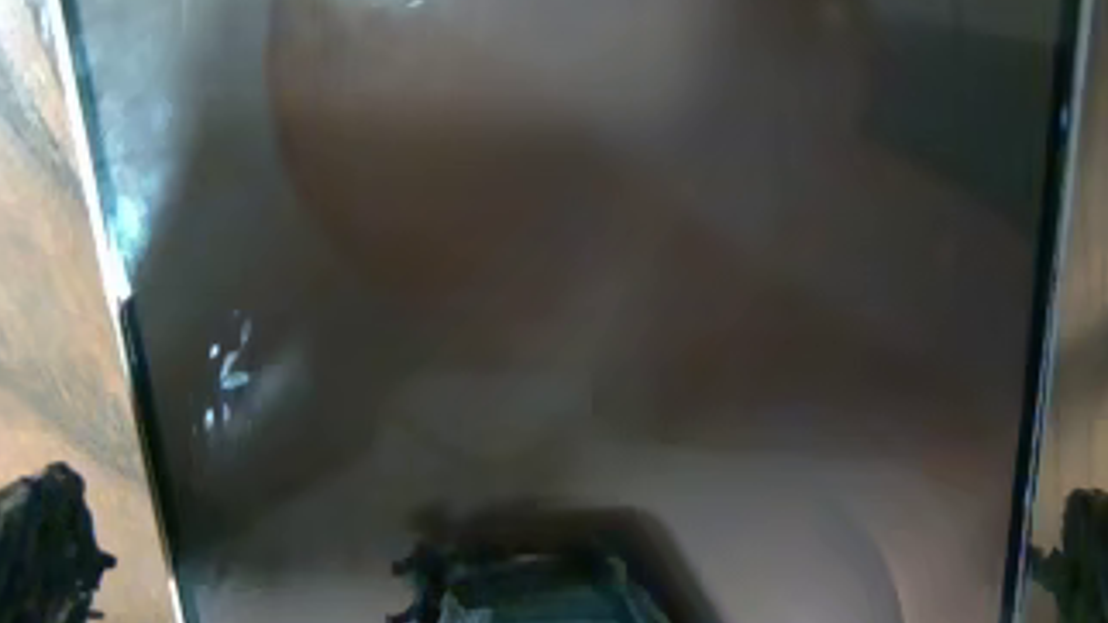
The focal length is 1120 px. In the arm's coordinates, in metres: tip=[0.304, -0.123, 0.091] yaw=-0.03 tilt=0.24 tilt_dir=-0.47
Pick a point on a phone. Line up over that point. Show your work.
Phone: pixel (559, 56)
Going straight down, the gripper lands at: (588, 555)
Error right in the picture ≈ 0.016 m, ignoring height (the point only appears left of the landing spot because of the viewpoint)
Error up in the picture ≈ -0.005 m, ignoring height (the point only appears above the landing spot because of the viewpoint)
Picture right, in the arm's axes = (cos(yaw), sin(yaw)) = (cos(-0.03), sin(-0.03)) = (1.000, -0.030)
Picture up, in the arm's axes = (-sin(yaw), cos(yaw)) = (0.030, 1.000)
Move = error right × picture right + error up × picture up = 0.016 × (1.000, -0.030) + (-0.005) × (0.030, 1.000) = (0.016, -0.005) m
New position = tip + move = (0.304, -0.123) + (0.016, -0.005) = (0.320, -0.128) m
Length of the move = √(0.016² + (-0.005)²) = 0.017 m
Lined up before moving (within 0.02 m)? 0.017 < 0.02, so yes
